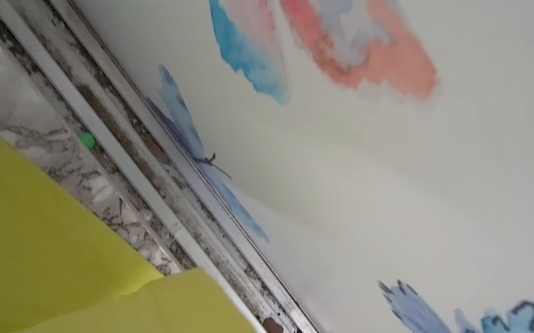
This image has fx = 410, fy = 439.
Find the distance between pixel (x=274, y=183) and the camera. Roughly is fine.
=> 24 cm
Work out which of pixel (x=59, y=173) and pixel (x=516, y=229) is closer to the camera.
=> pixel (x=516, y=229)
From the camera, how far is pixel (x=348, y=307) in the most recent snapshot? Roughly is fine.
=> 26 cm
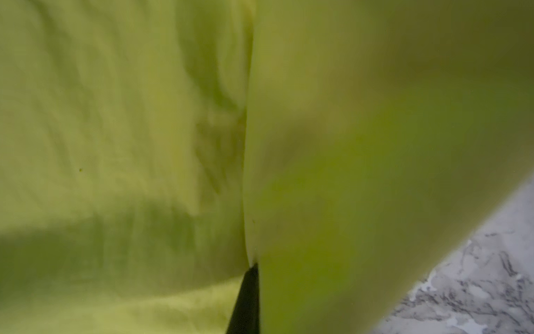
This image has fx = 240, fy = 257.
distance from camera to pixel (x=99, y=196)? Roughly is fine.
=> 8 cm
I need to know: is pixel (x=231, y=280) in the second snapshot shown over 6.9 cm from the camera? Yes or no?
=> yes
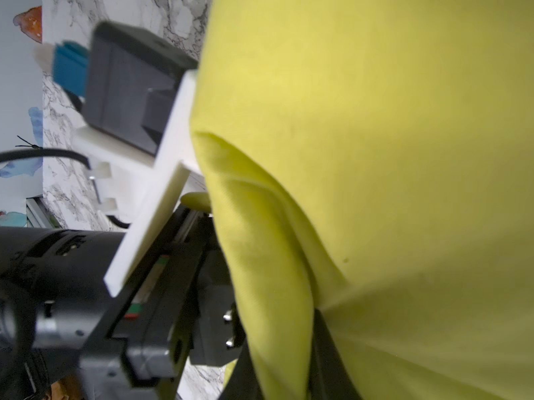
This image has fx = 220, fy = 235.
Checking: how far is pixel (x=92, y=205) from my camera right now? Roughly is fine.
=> 34 cm
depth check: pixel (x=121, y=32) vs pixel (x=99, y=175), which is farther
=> pixel (x=99, y=175)
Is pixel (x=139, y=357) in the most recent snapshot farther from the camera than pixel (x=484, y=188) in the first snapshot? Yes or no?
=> no
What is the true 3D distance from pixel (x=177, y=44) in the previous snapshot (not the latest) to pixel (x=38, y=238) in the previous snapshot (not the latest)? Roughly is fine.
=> 8 cm
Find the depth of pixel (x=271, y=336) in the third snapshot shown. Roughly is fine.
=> 7 cm
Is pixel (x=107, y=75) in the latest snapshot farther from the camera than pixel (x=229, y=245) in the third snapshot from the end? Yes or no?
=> no
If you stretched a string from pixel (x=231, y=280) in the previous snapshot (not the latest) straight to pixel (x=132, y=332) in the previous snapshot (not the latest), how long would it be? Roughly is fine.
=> 5 cm
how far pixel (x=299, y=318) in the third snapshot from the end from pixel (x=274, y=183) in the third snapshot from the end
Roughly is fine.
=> 17 cm
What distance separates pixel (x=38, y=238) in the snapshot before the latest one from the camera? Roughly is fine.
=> 8 cm
